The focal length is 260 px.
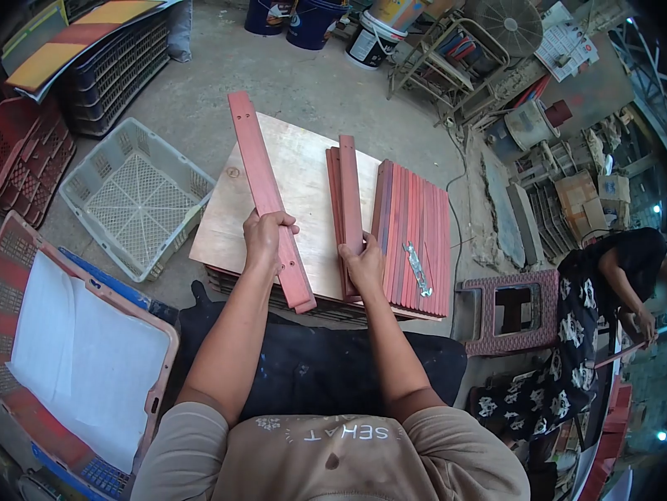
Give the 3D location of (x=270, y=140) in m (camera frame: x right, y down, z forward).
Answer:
(-0.150, -0.262, 0.560)

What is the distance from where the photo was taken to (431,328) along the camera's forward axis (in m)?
1.023

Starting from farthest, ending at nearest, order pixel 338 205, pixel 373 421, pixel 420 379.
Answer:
1. pixel 338 205
2. pixel 420 379
3. pixel 373 421

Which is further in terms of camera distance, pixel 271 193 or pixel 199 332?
pixel 271 193

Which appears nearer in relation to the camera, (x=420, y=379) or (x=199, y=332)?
(x=199, y=332)

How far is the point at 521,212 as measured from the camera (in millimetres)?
1428

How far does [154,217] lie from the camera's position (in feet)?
2.242

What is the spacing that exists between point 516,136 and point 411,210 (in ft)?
4.810

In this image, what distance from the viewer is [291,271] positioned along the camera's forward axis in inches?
14.52

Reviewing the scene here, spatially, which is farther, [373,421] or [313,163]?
[313,163]

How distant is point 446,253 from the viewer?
0.634m

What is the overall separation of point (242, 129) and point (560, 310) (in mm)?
1088

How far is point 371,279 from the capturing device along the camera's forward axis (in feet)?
1.386

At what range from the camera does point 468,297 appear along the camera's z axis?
1090mm

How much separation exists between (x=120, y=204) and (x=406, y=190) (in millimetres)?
911

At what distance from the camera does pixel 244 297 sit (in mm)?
298

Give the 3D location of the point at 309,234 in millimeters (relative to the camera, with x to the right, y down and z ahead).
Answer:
(-49, -32, 533)

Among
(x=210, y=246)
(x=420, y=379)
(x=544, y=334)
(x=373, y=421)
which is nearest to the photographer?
(x=373, y=421)

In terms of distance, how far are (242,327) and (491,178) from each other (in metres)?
1.715

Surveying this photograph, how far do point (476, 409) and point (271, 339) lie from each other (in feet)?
3.635

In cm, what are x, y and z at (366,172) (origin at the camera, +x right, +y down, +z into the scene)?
(8.7, -20.6, 65.1)

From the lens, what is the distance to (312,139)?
61.2 cm

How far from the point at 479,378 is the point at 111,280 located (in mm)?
1533
